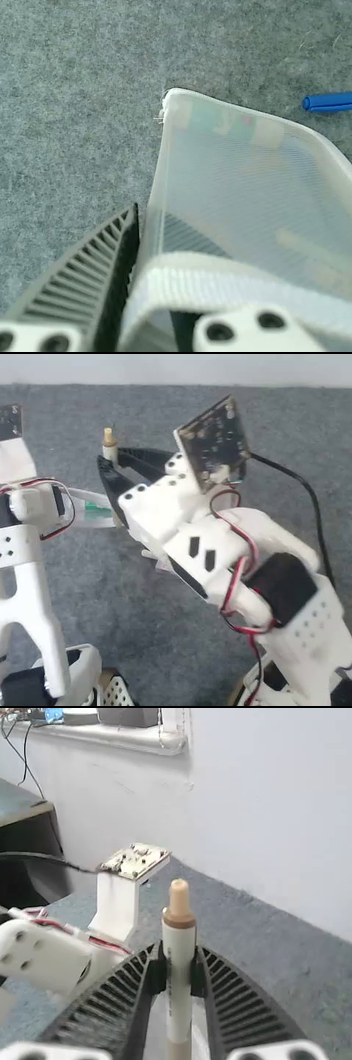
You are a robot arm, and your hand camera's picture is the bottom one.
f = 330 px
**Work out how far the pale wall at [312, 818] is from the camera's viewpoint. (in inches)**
17.7in

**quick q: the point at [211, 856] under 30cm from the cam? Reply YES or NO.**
NO

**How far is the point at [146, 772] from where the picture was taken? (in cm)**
68.7cm

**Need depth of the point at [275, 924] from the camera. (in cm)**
52.7cm

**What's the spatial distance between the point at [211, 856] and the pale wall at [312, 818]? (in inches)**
9.1in

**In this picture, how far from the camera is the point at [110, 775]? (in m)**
0.789m

